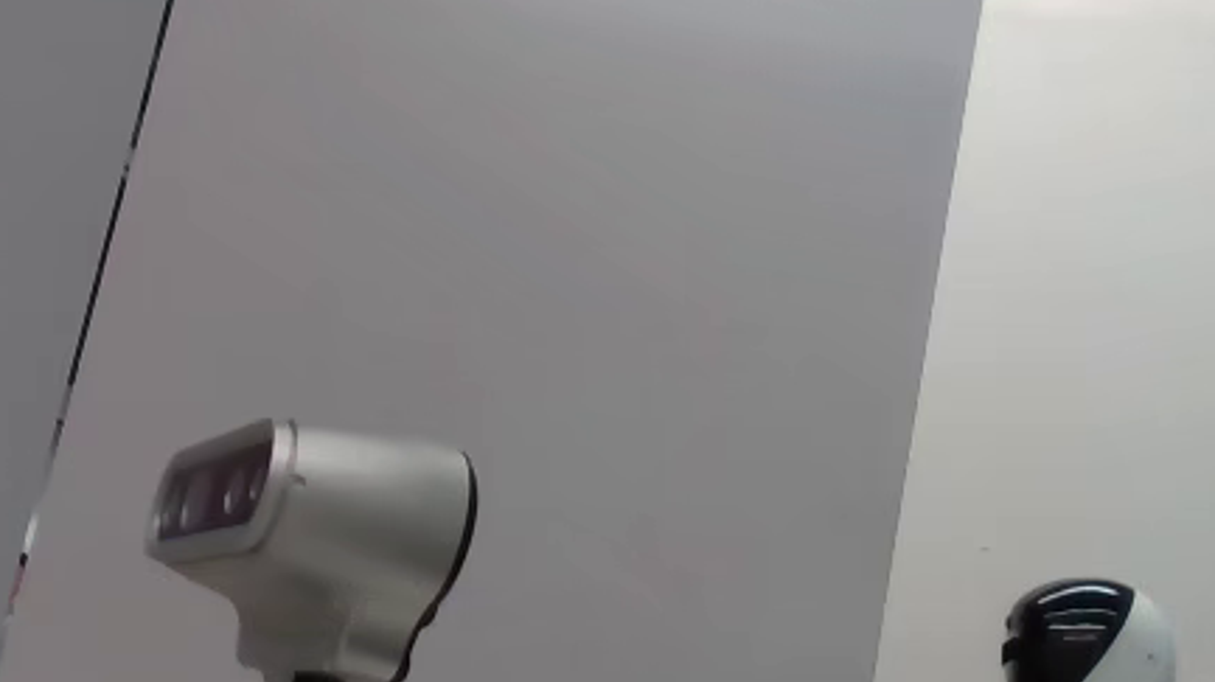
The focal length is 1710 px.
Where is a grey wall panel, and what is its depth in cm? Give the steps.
Position in the image: (576, 195)
Opposite edges: (122, 214), (923, 342)
Size in pixels = sqrt((923 - 122)^2 + (342 - 214)^2) = 811 px
Physical size ≈ 39.5 cm
Distance from the camera = focal length * physical size / size in pixels = 1710 * 39.5 / 811 = 83.3 cm
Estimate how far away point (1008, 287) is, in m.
2.840
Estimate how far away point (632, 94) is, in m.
0.839
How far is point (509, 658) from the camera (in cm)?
78.4
